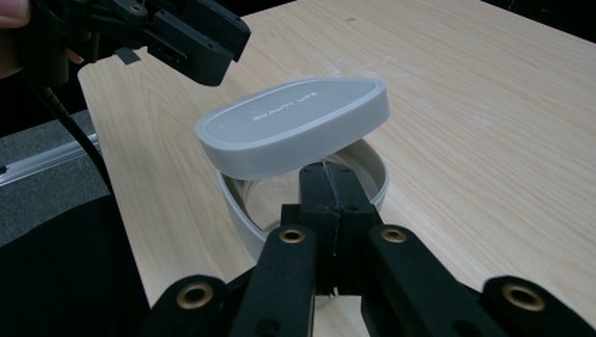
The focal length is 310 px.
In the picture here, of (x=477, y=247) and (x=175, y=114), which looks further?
(x=175, y=114)

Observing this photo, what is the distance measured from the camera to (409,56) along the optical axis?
1.281ft

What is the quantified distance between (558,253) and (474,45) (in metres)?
0.295

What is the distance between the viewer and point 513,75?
1.182 feet

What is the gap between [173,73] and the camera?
380 mm

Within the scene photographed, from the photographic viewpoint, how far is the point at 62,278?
1.022 feet

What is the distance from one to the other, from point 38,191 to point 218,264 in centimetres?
111.0

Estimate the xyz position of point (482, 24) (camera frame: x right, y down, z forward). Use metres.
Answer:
(0.271, -0.211, 0.441)

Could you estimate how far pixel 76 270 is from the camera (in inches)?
12.49

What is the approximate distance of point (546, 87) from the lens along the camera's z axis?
34.3cm

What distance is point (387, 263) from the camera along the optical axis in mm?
63

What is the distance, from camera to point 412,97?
0.339 m

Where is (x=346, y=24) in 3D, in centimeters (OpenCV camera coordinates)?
(7.3, -21.4, 44.9)

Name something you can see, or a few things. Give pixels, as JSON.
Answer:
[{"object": "white lid", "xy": [294, 127]}, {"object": "clear jug", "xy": [246, 211]}]

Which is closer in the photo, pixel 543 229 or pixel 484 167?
pixel 543 229

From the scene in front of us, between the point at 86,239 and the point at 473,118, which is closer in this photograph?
the point at 473,118

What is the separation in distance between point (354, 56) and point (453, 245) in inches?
10.43

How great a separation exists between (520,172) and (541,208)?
38 mm
